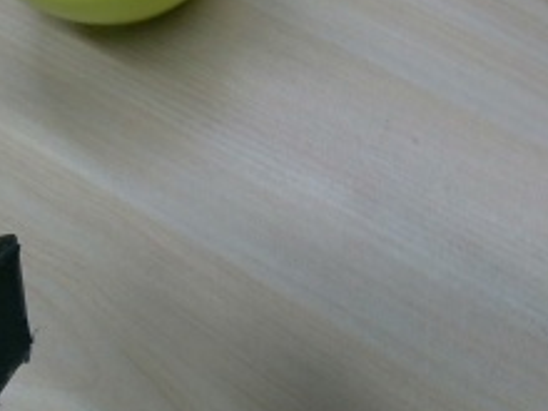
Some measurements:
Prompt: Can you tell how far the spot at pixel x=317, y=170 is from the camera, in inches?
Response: 6.6 in

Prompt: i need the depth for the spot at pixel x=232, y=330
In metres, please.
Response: 0.151 m

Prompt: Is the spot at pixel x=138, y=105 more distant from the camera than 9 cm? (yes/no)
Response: Yes

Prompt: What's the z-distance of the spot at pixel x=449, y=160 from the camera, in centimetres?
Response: 17.0 cm

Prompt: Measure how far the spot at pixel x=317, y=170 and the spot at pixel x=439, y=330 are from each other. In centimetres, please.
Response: 5.8 cm

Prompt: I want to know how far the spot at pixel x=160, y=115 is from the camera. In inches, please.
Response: 6.7 in

